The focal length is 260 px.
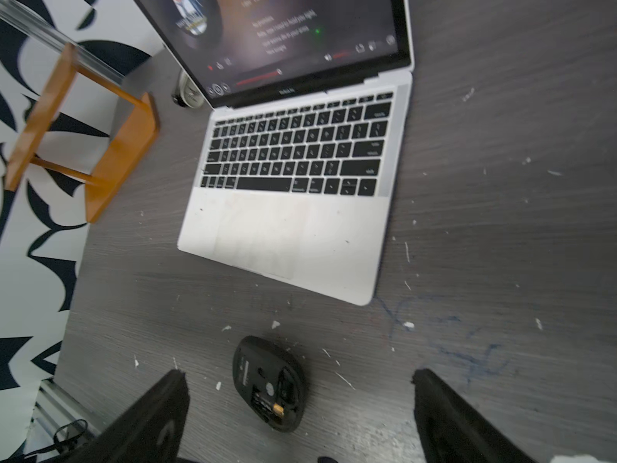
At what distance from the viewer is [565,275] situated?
6.82 inches

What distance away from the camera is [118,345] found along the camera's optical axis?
436 millimetres

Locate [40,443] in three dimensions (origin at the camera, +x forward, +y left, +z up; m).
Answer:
(0.505, 0.538, -0.396)

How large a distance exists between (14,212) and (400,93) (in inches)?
30.74

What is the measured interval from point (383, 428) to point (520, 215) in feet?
0.61

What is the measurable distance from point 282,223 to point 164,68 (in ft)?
1.64

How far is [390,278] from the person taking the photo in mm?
229

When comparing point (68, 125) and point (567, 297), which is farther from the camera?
point (68, 125)

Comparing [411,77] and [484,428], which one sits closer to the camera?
[484,428]

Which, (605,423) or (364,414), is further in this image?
(364,414)

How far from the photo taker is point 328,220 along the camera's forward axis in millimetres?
267

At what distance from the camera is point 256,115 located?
14.14 inches

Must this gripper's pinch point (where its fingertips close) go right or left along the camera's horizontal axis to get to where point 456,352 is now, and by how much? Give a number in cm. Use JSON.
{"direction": "right", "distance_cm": 11.1}

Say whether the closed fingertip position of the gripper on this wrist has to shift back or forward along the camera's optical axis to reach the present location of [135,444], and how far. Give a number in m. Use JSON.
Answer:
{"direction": "back", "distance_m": 0.036}

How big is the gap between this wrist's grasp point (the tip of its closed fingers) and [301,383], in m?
0.15

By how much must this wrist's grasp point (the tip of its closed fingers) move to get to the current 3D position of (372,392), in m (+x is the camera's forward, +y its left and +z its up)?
(0.123, -0.055, -0.075)

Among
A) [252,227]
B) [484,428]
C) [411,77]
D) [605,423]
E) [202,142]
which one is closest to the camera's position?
[484,428]

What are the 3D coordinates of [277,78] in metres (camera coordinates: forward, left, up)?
(0.315, 0.038, 0.173)

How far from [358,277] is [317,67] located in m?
0.21

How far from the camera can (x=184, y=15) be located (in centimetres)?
29.3

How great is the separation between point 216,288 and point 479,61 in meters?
0.36

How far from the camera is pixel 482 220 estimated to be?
20.4cm

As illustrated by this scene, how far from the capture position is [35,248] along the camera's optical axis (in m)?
0.57

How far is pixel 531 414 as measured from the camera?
16.8 cm

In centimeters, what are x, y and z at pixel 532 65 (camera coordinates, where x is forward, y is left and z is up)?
(20.8, -17.7, 12.2)

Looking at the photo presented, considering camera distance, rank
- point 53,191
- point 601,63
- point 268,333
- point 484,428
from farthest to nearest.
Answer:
point 53,191 → point 268,333 → point 601,63 → point 484,428

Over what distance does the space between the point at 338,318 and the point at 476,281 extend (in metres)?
0.12
